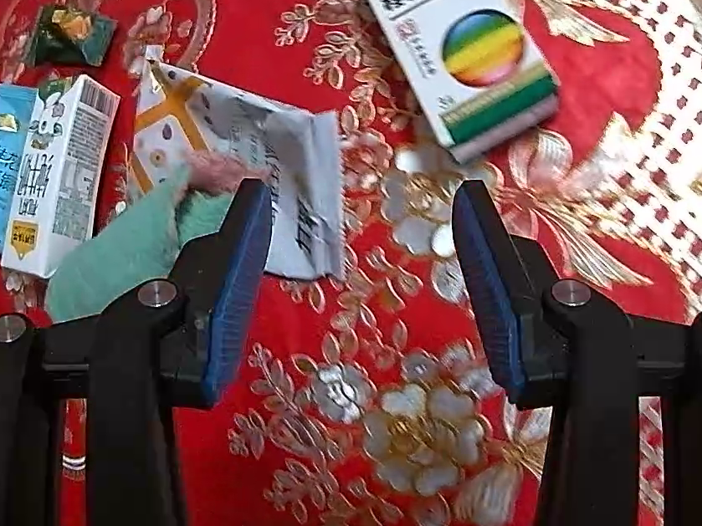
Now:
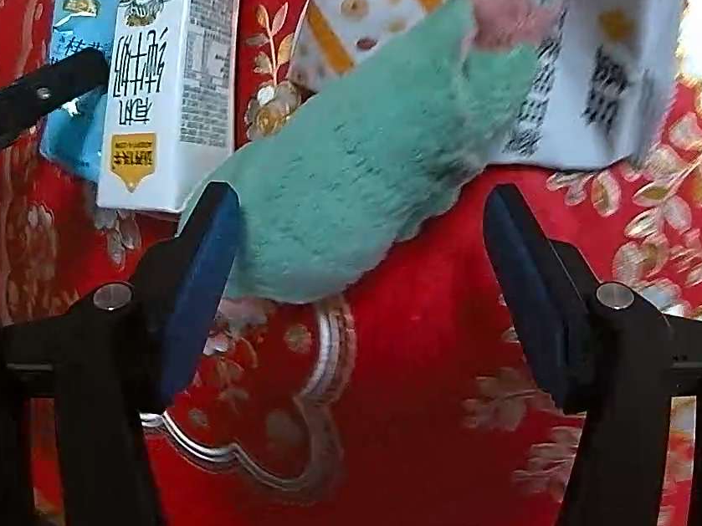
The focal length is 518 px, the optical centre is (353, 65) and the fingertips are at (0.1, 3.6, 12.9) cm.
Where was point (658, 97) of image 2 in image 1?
[335, 237]
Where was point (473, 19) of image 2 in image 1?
[187, 180]
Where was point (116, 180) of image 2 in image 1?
[13, 251]
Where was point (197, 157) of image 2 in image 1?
[61, 244]
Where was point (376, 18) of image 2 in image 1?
[170, 165]
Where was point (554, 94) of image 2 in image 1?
[276, 225]
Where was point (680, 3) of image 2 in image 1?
[345, 172]
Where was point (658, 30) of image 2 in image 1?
[324, 192]
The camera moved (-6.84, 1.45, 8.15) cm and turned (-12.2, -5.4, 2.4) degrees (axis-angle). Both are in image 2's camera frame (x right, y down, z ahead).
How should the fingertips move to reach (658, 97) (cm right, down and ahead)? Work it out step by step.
Same point in image 1: (335, 237)
Lens distortion: too large to triangulate
Depth ≈ 12.0 cm
Right of the camera ≈ 8.1 cm
Down from the camera ≈ 0.8 cm
From the fingertips = (right, down, depth) − fingertips = (8.1, 0.8, 12.0) − (0.1, 3.6, 12.9) = (8.0, -2.8, -0.9) cm
Is that point where the fingertips would close? no
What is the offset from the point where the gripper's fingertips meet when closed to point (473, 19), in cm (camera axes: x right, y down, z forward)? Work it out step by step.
Same point in image 1: (187, 180)
Lens distortion: small
Corrected for the turn = (187, 180) rotated by (12.2, 5.4, -2.4) degrees = (245, 72)
Disparity in x = 245 − 473 = -228 px
Pixels from centre = 245 − 353 = -108 px
Depth = (focal length × move right − pixels from centre × move ahead) / disparity = (518 × (-6.84) − (-108) × 8.15) / (-228) = (-3543.12 − (-880.2)) / (-228) = -2662.92 / (-228) = 11.7 cm
Right of the camera = (x − centre x) × depth / focal length = (473 − 353) × 11.7 / 518 = 2.7 cm
Down from the camera = (y − centre y) × depth / focal length = (19 − 65) × 11.7 / 518 = -1.0 cm
From the fingertips = (right, down, depth) − fingertips = (2.7, -1.0, 11.7) − (0.1, 3.6, 12.9) = (2.6, -4.6, -1.2) cm
Is that point where the fingertips would close? no
